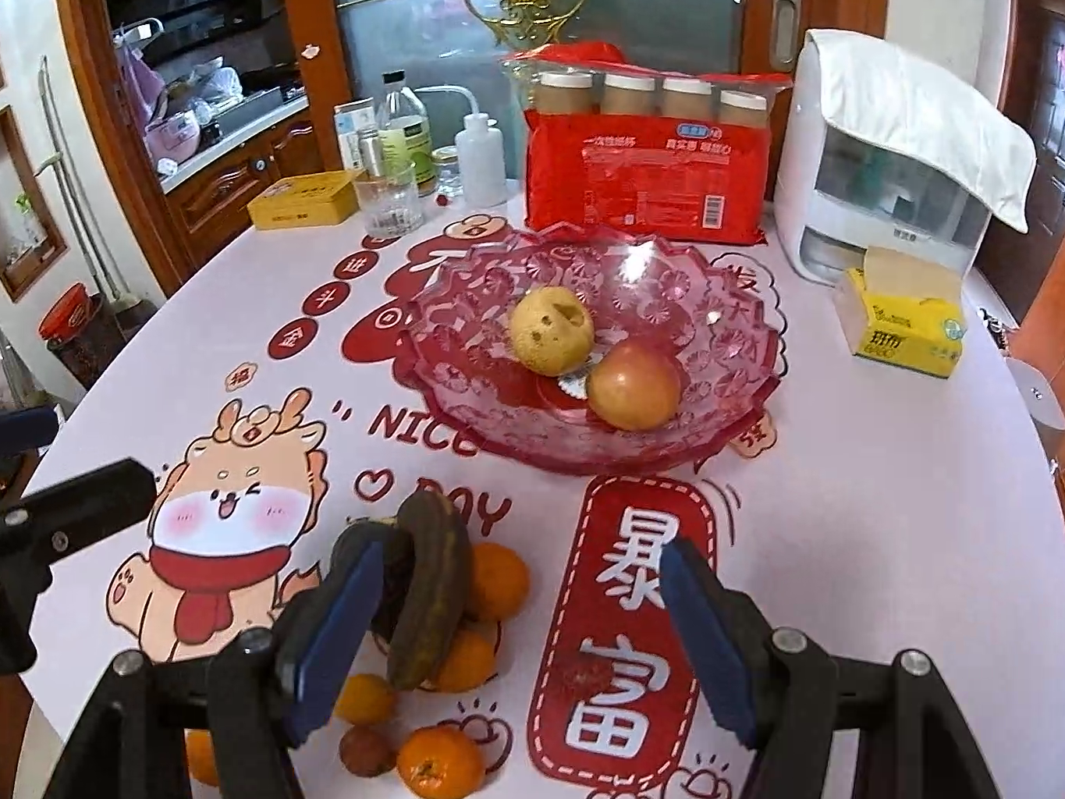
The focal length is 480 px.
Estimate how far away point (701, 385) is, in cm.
34.1
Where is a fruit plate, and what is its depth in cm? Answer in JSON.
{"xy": [646, 289], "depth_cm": 41.0}
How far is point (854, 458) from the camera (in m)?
0.318
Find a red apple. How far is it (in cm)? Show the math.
Location: (633, 385)
Edges: (594, 367), (676, 408)
Apparent size = √((676 − 594)² + (408 − 367)²) = 92 px
Physical size ≈ 6.2 cm
Depth = focal length × physical size ÷ apparent size = 480 × 6.2 ÷ 92 = 32.3 cm
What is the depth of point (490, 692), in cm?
23.9
